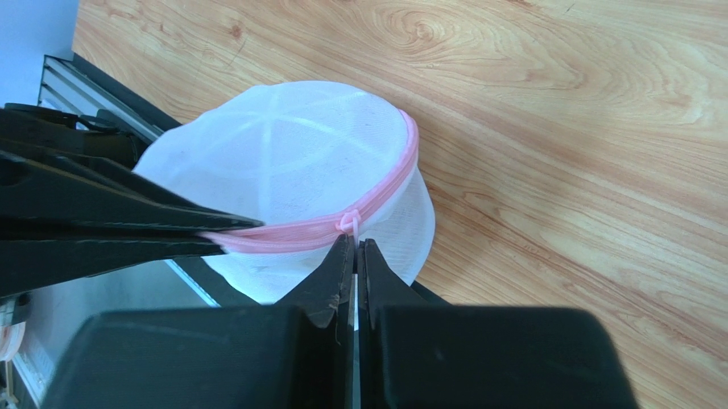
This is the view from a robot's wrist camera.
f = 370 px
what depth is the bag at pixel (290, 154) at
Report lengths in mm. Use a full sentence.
From where the picture was taken, the bag at pixel (290, 154) is about 177 mm away.
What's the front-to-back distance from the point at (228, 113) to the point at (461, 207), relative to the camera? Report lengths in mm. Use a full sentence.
The point at (461, 207) is farther from the camera than the point at (228, 113) by 51 mm.
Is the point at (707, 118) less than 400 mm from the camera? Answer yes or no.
yes
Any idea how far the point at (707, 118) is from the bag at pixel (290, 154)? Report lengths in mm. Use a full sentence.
As the crow flies, the point at (707, 118) to the bag at pixel (290, 154) is 213 mm.
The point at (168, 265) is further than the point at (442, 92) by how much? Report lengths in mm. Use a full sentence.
The distance from the camera to the point at (168, 265) exceeds that to the point at (442, 92) by 173 mm.
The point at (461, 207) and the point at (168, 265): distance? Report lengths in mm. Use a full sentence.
Between the point at (461, 207) and the point at (168, 265), the distance is 352 mm.
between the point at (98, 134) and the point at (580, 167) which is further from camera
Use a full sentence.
Given the point at (98, 134) and the point at (580, 167), the farther one from the lens is the point at (98, 134).
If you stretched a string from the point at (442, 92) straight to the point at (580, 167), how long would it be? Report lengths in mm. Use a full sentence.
In the real scene, the point at (442, 92) and the point at (580, 167) are separated by 102 mm, point to point.
